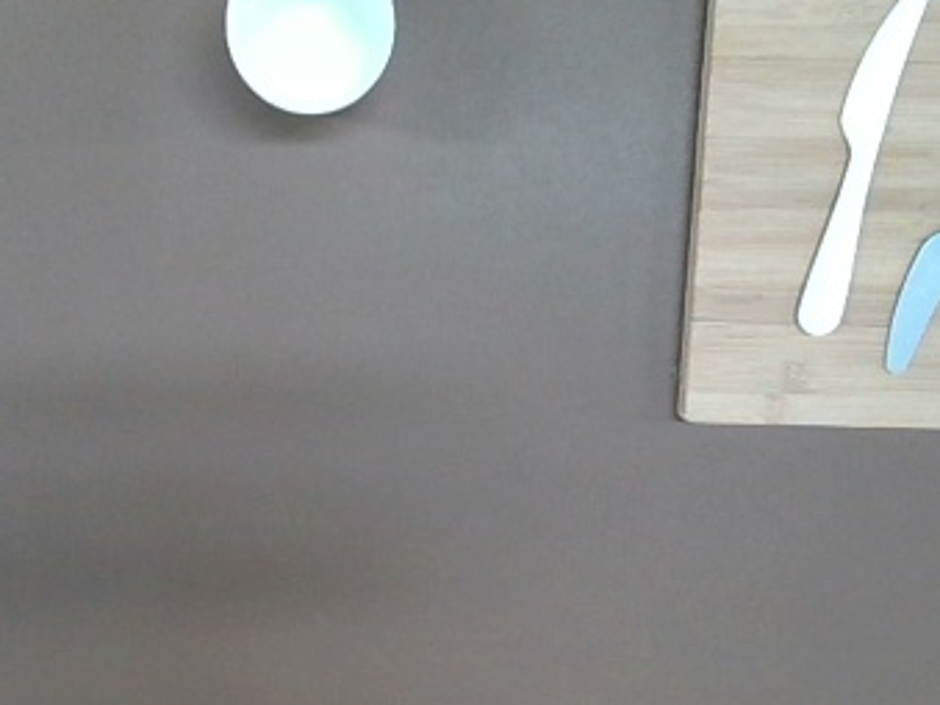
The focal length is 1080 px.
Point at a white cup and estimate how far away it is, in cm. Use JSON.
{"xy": [311, 6], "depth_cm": 49.8}
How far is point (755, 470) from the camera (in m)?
0.60
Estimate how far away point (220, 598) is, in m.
0.62
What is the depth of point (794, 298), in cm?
56.8
